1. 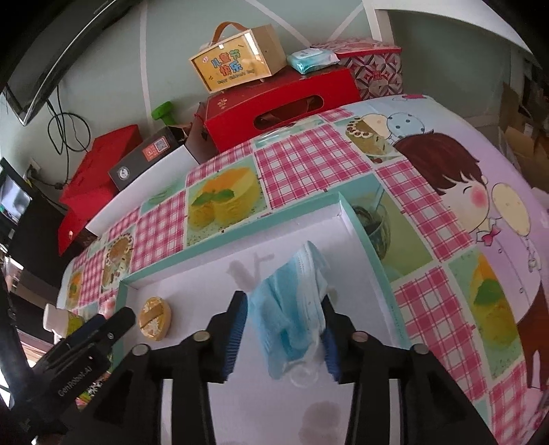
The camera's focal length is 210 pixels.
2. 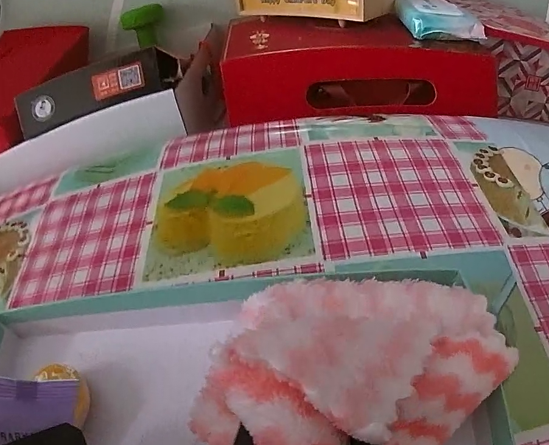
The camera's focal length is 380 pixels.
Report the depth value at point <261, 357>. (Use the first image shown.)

151 millimeters

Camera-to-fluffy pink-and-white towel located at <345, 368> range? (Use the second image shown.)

107 millimeters

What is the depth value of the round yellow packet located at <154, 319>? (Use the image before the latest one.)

184 millimeters

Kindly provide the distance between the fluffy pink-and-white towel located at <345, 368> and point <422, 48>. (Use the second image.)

407 millimeters

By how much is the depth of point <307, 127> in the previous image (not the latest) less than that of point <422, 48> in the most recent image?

100 millimeters

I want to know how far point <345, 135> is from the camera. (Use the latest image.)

313 millimeters

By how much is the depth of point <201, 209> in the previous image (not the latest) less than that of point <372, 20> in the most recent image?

200 millimeters

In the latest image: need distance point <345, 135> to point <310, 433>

264 millimeters

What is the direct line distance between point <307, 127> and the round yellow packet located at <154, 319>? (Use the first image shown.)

325 millimeters

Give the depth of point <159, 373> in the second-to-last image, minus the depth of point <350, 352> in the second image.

-50 millimeters

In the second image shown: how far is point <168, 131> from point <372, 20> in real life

321 millimeters

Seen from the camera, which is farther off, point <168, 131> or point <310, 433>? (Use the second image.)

Point <168, 131>

